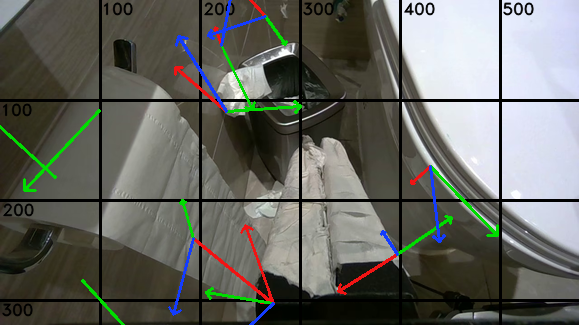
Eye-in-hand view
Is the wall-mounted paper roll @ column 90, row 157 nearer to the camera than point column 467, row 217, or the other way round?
The wall-mounted paper roll @ column 90, row 157
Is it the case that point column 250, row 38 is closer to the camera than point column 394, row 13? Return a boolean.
False
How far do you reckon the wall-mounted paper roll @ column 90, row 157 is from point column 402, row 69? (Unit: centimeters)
41.3 centimetres
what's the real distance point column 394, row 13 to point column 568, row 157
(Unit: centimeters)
31.3 centimetres
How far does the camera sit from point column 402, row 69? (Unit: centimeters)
43.2 centimetres
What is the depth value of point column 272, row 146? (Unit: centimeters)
65.9 centimetres
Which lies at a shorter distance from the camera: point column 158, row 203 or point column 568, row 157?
Point column 158, row 203
